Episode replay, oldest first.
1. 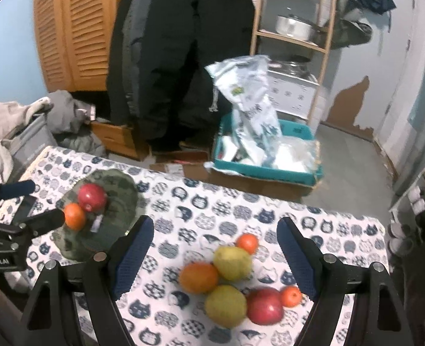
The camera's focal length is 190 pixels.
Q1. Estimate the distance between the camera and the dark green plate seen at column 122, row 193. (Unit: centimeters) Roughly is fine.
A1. 44

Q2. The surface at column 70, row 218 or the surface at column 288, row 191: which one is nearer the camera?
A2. surface at column 70, row 218

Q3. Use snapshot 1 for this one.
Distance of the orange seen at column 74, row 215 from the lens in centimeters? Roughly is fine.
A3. 34

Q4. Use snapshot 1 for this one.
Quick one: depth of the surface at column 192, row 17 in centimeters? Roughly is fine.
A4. 43

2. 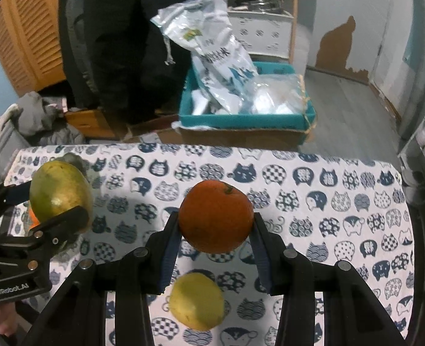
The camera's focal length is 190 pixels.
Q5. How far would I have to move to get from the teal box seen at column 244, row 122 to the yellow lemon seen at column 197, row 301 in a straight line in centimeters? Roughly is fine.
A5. 39

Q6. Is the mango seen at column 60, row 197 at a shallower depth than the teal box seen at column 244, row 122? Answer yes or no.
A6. yes

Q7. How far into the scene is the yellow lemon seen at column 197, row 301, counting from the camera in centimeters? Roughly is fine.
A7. 18

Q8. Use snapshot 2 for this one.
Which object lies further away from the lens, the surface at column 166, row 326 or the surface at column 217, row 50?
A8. surface at column 217, row 50

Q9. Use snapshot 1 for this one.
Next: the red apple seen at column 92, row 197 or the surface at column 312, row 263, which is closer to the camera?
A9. surface at column 312, row 263

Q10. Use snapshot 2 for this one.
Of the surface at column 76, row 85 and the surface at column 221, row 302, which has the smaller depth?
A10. surface at column 221, row 302

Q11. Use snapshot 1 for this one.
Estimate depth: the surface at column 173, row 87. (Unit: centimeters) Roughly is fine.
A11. 57

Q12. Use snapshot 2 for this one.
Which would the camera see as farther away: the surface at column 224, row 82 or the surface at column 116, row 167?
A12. surface at column 224, row 82

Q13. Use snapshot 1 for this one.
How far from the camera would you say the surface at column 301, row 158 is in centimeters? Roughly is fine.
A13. 56

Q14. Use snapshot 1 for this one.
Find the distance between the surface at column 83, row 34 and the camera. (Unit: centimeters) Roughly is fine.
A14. 52

